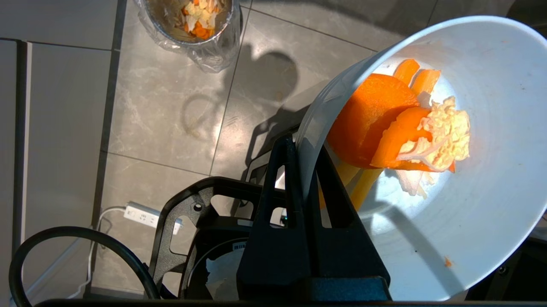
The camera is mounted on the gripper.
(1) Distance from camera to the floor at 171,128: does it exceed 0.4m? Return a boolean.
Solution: True
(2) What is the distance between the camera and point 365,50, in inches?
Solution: About 38.0in.
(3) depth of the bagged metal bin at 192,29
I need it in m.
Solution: About 0.838m.
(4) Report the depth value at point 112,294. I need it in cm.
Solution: About 118.5cm.
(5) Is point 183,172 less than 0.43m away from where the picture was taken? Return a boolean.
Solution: False
